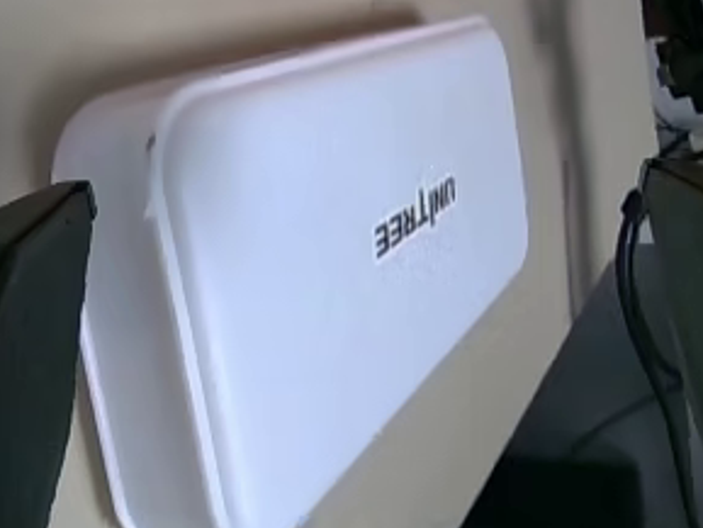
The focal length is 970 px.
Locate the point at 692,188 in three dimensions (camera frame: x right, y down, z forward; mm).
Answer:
(40, -9, 115)

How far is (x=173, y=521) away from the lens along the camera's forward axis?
174mm

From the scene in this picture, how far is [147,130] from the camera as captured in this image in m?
0.16

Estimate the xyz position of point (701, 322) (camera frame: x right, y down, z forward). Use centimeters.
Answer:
(4.0, 0.6, 11.3)

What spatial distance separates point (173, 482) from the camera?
171mm

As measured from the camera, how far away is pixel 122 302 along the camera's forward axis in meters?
0.16

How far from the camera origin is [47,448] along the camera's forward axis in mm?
102

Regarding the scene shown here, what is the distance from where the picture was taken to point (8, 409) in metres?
0.09

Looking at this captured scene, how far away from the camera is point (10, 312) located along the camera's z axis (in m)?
0.09

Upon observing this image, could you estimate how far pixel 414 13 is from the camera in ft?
1.07

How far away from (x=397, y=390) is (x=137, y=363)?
0.08 meters

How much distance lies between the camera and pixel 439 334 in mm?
260

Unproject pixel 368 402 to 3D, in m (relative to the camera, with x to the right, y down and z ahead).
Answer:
(0.004, 0.030, 0.220)
